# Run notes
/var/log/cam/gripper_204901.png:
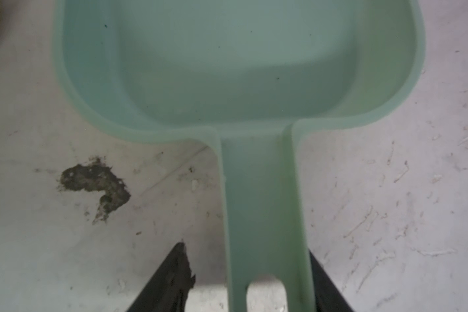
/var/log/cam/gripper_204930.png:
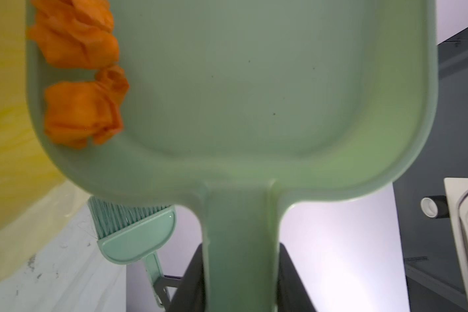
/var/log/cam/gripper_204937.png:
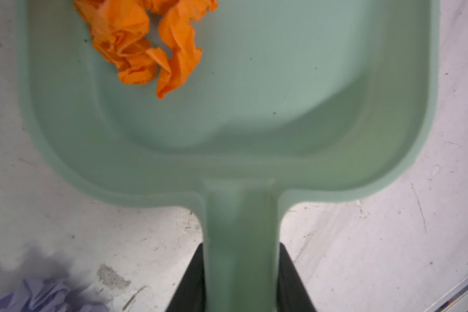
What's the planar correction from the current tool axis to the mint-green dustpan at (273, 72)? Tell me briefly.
That's 0.016 m right and 0.064 m up.

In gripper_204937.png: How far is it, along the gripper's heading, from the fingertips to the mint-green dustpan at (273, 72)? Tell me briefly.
It's 0.040 m.

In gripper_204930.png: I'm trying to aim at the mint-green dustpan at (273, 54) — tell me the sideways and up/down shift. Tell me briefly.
0.015 m right and 0.071 m up should do it.

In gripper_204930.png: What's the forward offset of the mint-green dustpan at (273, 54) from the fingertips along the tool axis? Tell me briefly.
0.040 m from the fingertips.

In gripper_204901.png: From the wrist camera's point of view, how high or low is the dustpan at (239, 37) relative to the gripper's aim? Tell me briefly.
The dustpan at (239, 37) is 0.076 m up.

